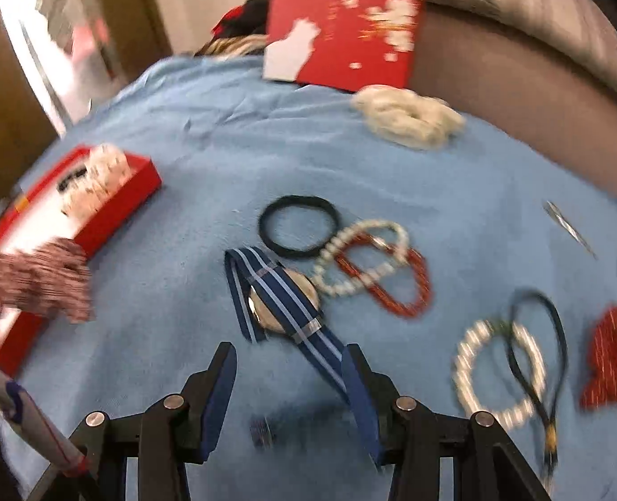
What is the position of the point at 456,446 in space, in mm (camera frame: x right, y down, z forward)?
(47, 58, 58)

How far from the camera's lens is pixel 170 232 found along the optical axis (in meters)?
0.196

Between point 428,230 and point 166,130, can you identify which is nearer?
point 428,230

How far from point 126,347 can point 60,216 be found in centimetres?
22.6

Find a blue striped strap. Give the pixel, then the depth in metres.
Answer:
(279, 300), 0.144 metres

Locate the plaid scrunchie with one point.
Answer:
(33, 282)

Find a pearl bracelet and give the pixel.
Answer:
(360, 255)

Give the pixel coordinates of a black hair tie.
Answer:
(297, 224)

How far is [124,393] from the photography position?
119 millimetres

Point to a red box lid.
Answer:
(346, 23)

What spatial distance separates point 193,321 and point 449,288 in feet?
0.522

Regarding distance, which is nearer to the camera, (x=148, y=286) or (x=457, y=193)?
(x=148, y=286)

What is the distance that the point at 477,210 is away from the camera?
19.1 centimetres

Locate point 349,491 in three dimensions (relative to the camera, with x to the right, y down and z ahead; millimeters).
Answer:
(22, 112, 91)

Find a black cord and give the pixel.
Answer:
[562,342]

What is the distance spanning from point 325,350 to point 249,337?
0.043m

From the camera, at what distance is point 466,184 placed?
213mm

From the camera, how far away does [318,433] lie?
11.1 centimetres

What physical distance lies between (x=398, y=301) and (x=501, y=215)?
13.0cm

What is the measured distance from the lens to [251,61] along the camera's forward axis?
44.7 cm

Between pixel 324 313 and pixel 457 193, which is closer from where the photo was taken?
pixel 324 313

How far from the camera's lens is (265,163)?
0.236 m

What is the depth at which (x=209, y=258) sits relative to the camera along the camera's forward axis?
17.8cm
